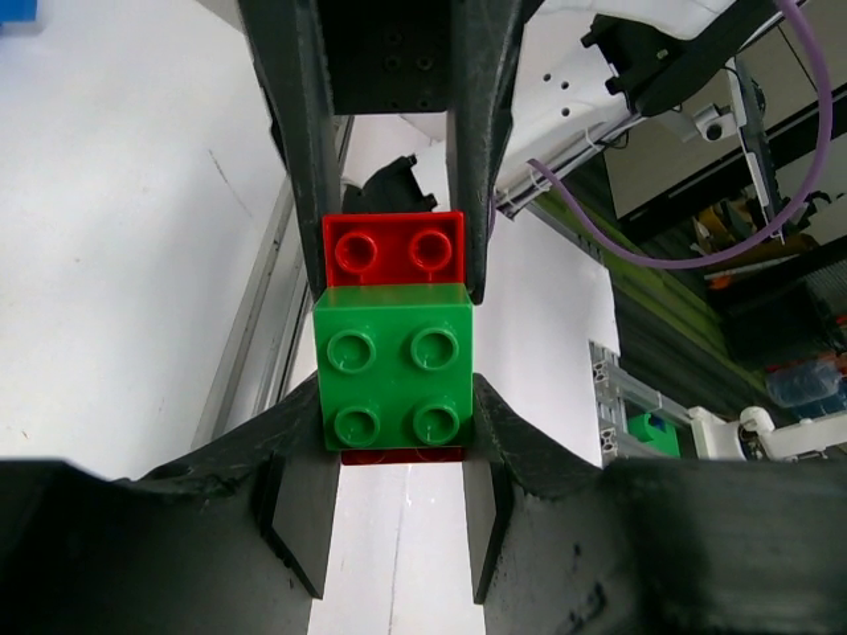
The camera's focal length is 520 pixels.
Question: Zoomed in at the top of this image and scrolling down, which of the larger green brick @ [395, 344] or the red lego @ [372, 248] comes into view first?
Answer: the red lego

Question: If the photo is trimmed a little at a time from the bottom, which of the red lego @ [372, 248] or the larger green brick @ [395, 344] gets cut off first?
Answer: the larger green brick

